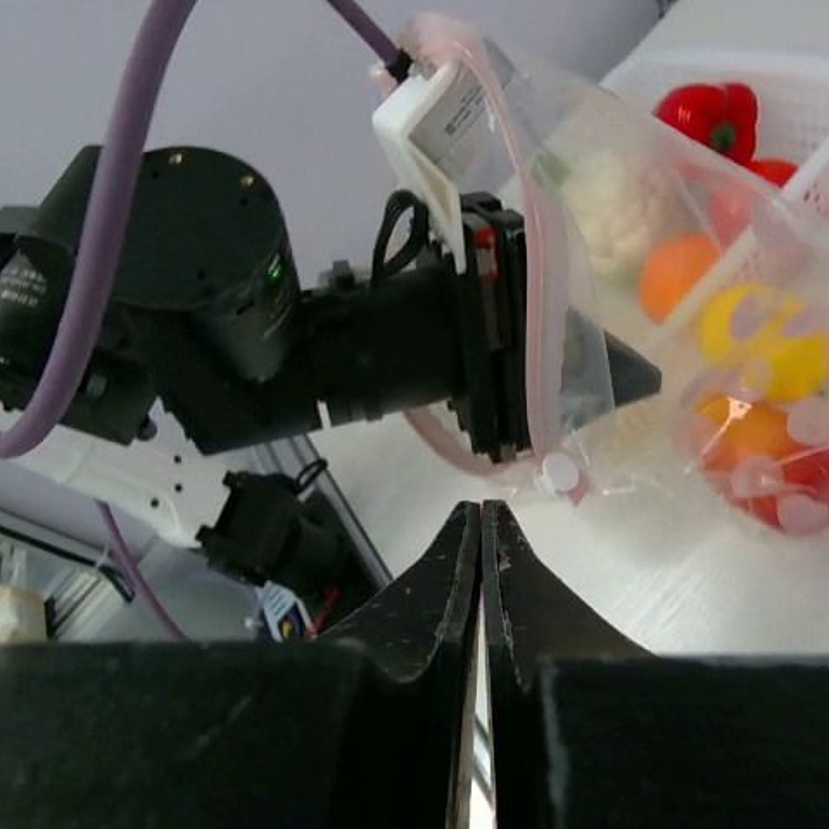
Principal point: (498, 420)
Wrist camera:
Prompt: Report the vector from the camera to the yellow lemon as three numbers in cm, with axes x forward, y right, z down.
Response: 39.7, 15.3, -5.4

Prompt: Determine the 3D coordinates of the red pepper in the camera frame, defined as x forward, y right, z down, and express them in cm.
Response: 49.0, 15.8, -22.2

